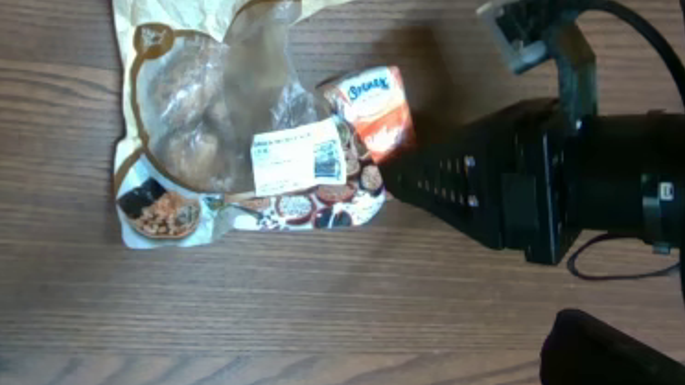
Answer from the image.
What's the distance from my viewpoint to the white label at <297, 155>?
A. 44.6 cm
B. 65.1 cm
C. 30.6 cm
C.
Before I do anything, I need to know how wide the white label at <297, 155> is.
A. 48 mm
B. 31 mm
B.
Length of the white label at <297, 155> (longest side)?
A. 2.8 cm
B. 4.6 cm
B.
